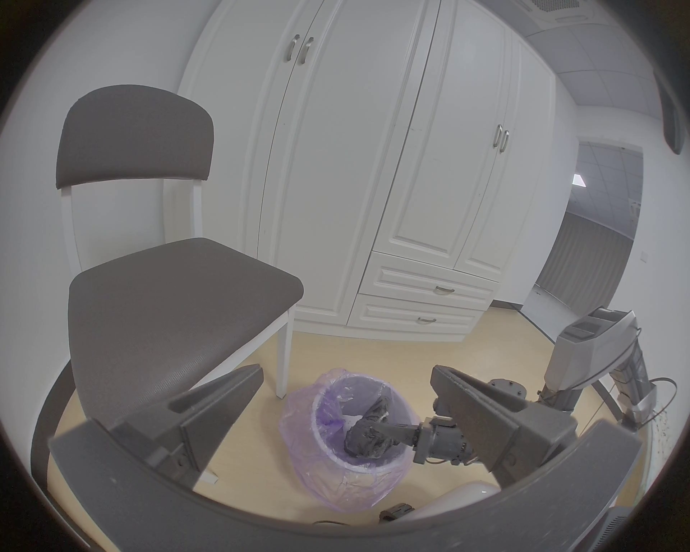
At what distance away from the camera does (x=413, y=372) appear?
0.753 meters

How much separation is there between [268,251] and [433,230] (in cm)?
61.6

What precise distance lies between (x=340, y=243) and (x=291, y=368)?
498 millimetres

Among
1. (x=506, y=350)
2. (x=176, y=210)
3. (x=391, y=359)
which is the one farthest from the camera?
(x=506, y=350)

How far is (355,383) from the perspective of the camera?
0.420 metres

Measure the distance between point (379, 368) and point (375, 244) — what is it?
20.37 inches

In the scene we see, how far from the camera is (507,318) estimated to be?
1.562 meters

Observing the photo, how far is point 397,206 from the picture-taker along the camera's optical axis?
1.986 feet

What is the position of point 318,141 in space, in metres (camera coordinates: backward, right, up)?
(-0.483, -0.078, 0.407)

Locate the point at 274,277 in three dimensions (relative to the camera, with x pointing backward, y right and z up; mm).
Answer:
(-349, -136, -3)

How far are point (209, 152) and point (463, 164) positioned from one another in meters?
0.817

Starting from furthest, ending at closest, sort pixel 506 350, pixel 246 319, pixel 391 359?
pixel 506 350, pixel 391 359, pixel 246 319

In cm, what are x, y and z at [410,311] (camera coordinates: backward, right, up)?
(-83.6, 31.0, -16.3)

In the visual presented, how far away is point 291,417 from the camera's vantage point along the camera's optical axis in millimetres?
309

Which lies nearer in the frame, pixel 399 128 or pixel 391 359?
pixel 399 128

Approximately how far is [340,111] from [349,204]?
0.970 feet

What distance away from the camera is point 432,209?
623 mm

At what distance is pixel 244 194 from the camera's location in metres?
0.528

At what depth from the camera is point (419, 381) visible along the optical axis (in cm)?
71.5

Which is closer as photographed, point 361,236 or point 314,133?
point 314,133

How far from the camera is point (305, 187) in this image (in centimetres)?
54.4

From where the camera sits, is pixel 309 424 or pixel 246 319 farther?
pixel 309 424

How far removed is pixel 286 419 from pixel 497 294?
2.222 m
